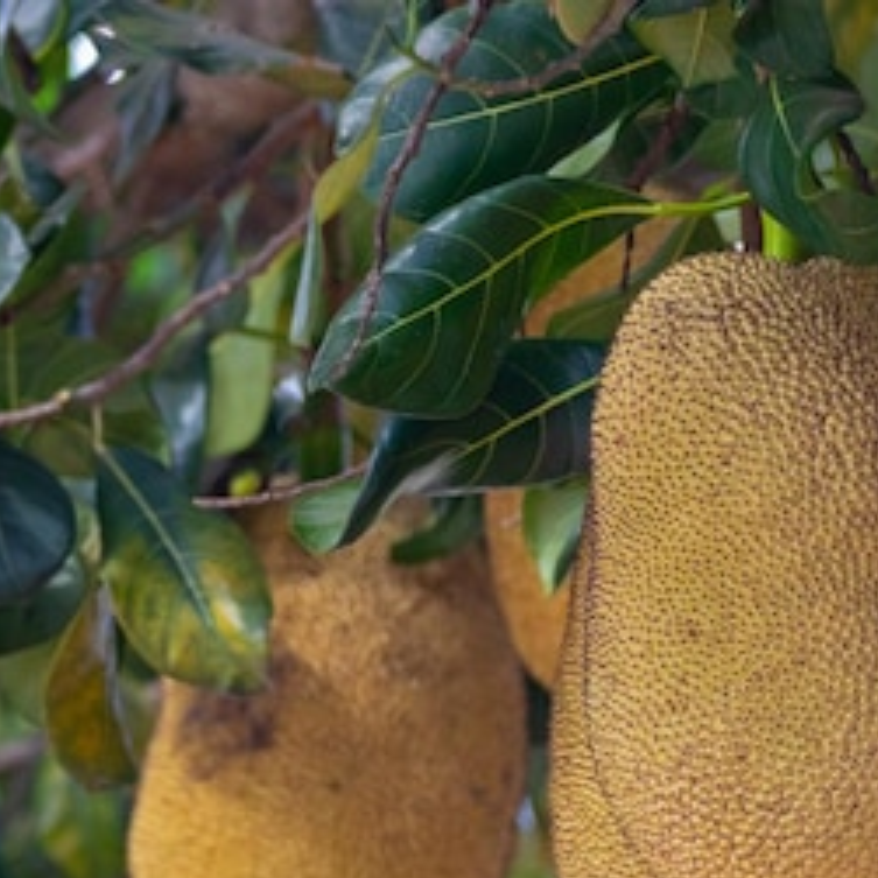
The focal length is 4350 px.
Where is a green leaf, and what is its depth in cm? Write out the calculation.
Pixel: (466, 295)
Opposite edges: (337, 393), (606, 187)
Span in the image = √((606 − 337)² + (393 − 187)²) = 339 px
True span ≈ 15.3 cm
Depth = focal length × true span ÷ span in the image = 4350 × 15.3 ÷ 339 = 196.3 cm
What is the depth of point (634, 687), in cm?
192.0
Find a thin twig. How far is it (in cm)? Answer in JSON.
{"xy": [152, 341], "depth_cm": 219.4}
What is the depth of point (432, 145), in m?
1.986
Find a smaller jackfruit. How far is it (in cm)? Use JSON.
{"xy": [334, 820], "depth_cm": 226.5}
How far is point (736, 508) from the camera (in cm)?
190.7
